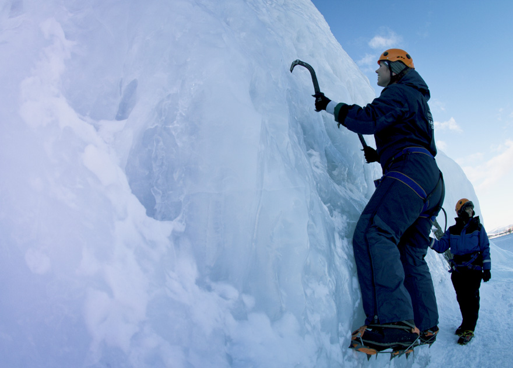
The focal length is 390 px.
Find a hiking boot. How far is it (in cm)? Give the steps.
Location: (385, 337)
Edges: (351, 340), (420, 333)
Apparent span = √((420 − 351)² + (340 − 333)²) = 69 px
Physical span ≈ 33.7 cm
Depth = focal length × physical span ÷ apparent span = 390 × 33.7 ÷ 69 = 190.5 cm
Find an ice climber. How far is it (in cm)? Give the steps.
Location: (396, 209)
Edges: (393, 48), (398, 351)
Apparent span = √((398 − 393)² + (351 − 48)²) = 303 px
Physical span ≈ 168.4 cm
Depth = focal length × physical span ÷ apparent span = 390 × 168.4 ÷ 303 = 216.8 cm
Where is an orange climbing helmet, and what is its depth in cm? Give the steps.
Location: (397, 57)
Edges: (381, 53), (413, 60)
Apparent span = √((413 − 381)² + (60 − 53)²) = 33 px
Physical span ≈ 20.5 cm
Depth = focal length × physical span ÷ apparent span = 390 × 20.5 ÷ 33 = 242.3 cm
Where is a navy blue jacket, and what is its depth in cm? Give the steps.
Location: (393, 117)
Edges: (336, 121), (429, 111)
Apparent span = √((429 − 336)² + (121 − 111)²) = 94 px
Physical span ≈ 53.8 cm
Depth = focal length × physical span ÷ apparent span = 390 × 53.8 ÷ 94 = 223.2 cm
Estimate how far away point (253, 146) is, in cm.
185.3
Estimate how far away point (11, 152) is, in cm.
173.6
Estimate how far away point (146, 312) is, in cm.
155.2
